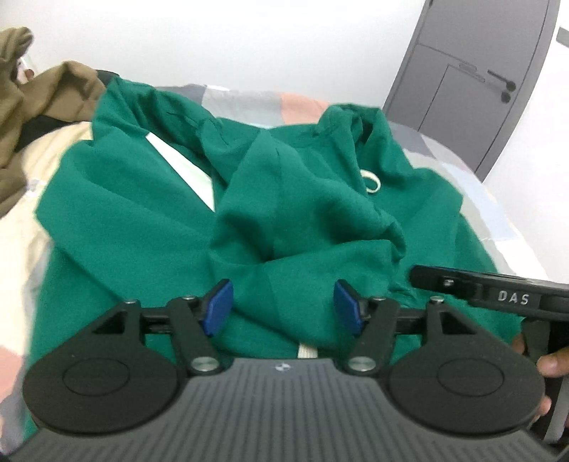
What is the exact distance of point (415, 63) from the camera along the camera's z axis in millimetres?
1330

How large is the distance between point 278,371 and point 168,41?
1483 millimetres

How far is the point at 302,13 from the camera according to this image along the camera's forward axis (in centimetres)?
106.0

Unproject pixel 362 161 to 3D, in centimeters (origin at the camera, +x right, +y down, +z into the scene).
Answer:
(11.7, -11.2, 40.0)

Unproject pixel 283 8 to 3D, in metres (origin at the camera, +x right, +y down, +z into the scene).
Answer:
(-0.022, -1.154, 1.020)

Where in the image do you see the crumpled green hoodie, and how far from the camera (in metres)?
(149, 227), 0.191 metres

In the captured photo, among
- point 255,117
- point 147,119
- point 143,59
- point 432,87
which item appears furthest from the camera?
point 432,87

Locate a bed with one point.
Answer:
[21, 227]

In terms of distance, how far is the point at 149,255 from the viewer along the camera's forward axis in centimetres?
18.5

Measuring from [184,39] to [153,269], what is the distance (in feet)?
4.46

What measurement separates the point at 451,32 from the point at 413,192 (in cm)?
153.0

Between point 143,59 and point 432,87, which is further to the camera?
point 432,87

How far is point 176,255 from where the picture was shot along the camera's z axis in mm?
194

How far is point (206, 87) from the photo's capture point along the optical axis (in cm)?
47.9

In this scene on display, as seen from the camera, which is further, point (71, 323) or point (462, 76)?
point (462, 76)

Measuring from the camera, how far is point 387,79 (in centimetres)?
148.9

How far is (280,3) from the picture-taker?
99.4 centimetres

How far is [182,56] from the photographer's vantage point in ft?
3.53

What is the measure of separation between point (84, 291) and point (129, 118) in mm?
230
